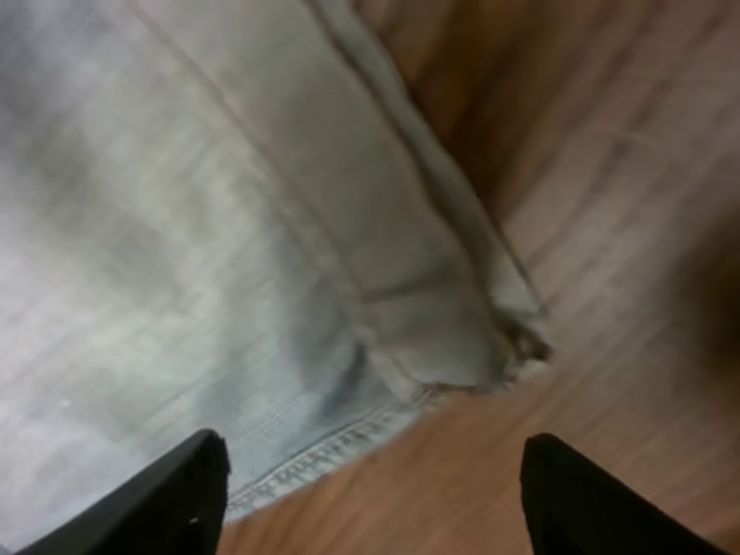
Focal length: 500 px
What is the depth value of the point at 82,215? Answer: 12.7 cm.
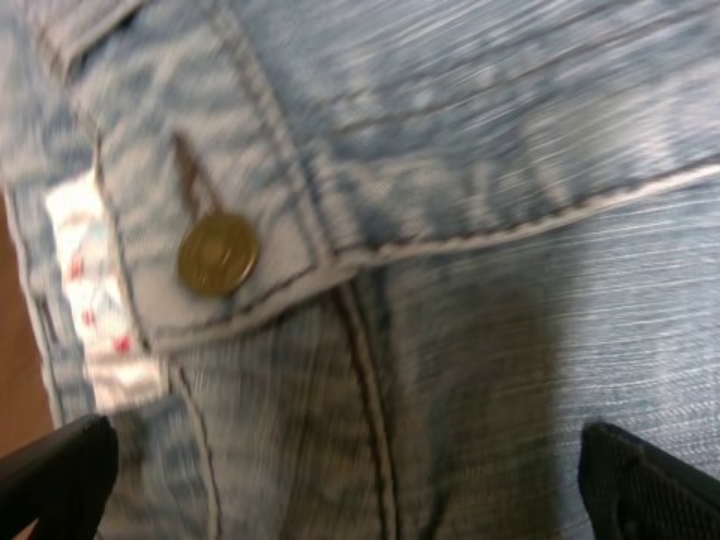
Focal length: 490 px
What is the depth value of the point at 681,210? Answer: 9.6 cm.
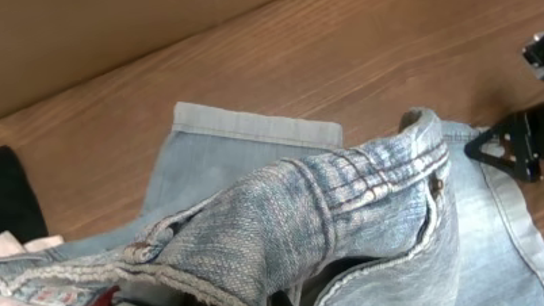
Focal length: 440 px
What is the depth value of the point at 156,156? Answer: 50.3 cm.
